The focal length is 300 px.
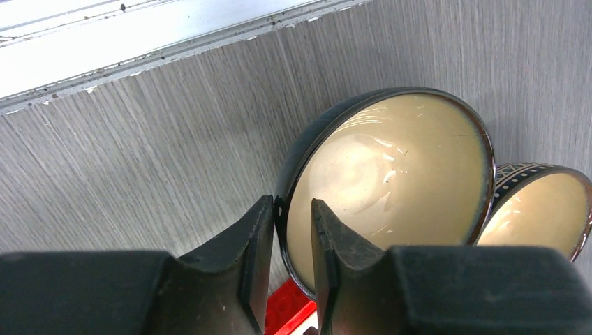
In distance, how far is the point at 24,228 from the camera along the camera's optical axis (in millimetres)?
163

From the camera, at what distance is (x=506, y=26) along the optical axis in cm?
21.3

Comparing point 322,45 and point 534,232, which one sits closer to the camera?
point 322,45

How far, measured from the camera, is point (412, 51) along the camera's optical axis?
198 mm

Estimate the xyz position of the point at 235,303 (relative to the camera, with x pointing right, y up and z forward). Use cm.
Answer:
(-1.4, -3.0, 6.8)

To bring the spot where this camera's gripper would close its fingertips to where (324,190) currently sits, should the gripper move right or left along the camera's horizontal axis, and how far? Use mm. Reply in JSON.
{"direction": "right", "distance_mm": 20}

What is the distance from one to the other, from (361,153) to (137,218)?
5.49 inches

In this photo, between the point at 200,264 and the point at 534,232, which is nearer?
the point at 200,264

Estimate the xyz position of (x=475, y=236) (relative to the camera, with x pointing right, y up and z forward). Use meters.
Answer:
(0.103, -0.039, 0.172)

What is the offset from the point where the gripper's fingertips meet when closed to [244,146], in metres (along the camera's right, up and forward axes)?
(-0.029, 0.032, 0.035)

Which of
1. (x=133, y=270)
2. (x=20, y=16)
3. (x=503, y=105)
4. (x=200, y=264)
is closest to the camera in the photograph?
(x=133, y=270)

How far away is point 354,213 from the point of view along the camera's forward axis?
193 millimetres

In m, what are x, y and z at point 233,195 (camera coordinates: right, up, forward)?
(-0.040, -0.017, 0.192)

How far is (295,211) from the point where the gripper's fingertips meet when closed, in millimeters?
5

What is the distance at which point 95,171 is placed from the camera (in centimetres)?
16.4

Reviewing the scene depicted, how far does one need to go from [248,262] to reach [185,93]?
115 millimetres

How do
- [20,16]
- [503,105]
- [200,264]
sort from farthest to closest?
1. [503,105]
2. [20,16]
3. [200,264]

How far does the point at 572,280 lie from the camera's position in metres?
0.032

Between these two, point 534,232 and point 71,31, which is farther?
point 534,232

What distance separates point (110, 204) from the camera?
0.564 feet

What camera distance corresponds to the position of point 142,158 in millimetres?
169

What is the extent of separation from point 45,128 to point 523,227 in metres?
0.329

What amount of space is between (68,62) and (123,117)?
37 millimetres

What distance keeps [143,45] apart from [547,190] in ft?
0.912

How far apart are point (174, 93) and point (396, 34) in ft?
0.458

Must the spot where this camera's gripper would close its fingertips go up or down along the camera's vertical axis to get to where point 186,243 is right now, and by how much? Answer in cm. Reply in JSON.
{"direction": "down", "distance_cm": 3.0}

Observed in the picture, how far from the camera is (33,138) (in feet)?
0.497
